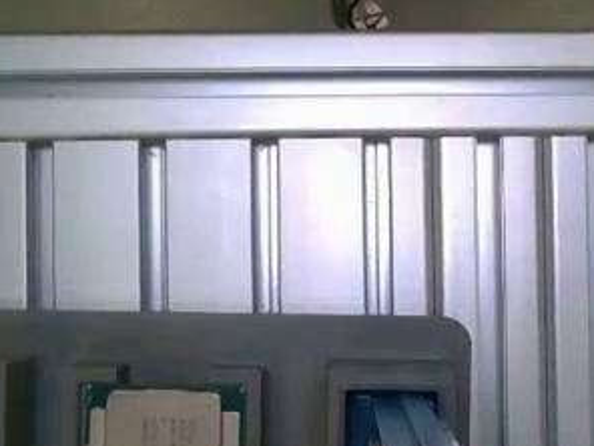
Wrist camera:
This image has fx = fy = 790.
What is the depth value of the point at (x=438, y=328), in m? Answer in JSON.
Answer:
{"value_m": 0.265}
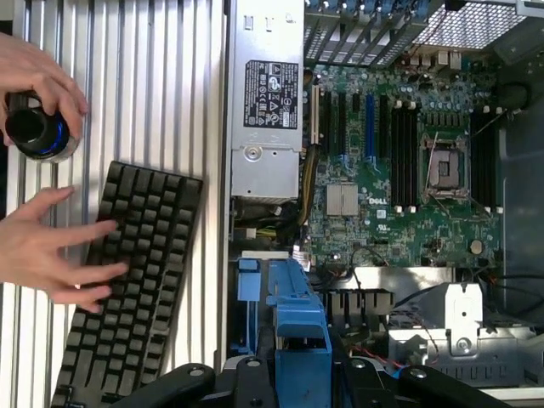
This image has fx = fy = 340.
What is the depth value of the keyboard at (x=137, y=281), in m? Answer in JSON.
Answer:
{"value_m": 0.431}
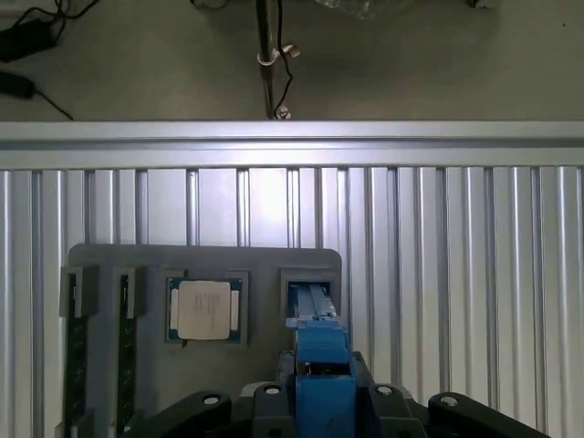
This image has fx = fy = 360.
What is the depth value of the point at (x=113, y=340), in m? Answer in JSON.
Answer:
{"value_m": 0.236}
